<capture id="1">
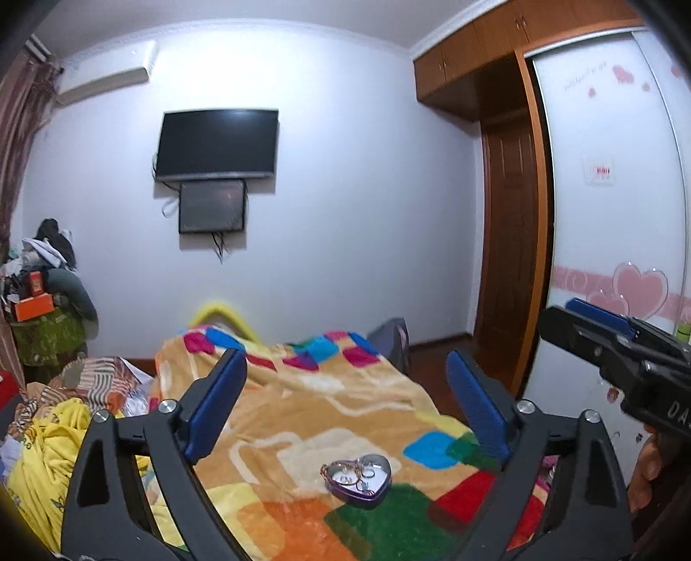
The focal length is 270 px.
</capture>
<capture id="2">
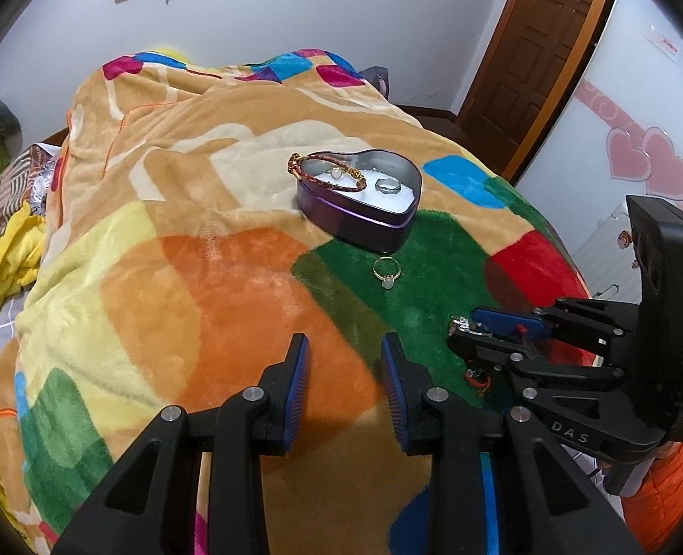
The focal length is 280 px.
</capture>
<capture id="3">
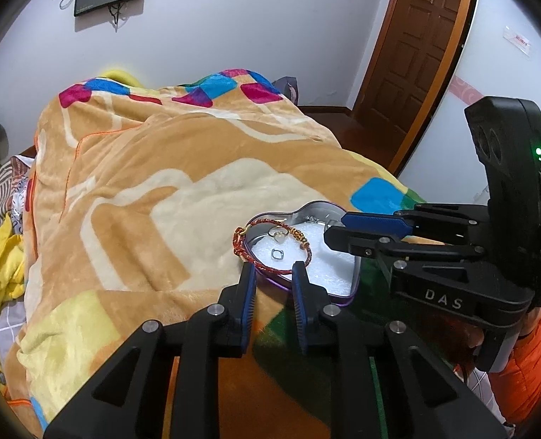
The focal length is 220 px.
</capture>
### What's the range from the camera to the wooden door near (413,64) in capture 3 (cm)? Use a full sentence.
Along the camera's viewing axis, the wooden door near (413,64) in capture 3 is 111 cm out.

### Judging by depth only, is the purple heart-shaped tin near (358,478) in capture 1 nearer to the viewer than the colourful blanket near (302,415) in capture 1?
Yes

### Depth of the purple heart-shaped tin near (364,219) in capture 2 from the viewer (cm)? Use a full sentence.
The camera is separated from the purple heart-shaped tin near (364,219) in capture 2 by 18 cm.

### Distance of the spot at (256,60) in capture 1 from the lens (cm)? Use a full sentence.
The spot at (256,60) in capture 1 lies at roughly 123 cm from the camera.

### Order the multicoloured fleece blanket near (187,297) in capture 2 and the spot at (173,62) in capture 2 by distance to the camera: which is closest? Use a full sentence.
When the multicoloured fleece blanket near (187,297) in capture 2 and the spot at (173,62) in capture 2 are compared by distance to the camera, the closer is the multicoloured fleece blanket near (187,297) in capture 2.

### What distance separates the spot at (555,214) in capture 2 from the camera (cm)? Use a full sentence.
The spot at (555,214) in capture 2 appears at a camera distance of 91 cm.

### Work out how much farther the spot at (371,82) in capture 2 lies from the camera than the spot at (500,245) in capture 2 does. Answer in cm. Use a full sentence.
The camera's distance to the spot at (371,82) in capture 2 is greater than its distance to the spot at (500,245) in capture 2 by 98 cm.

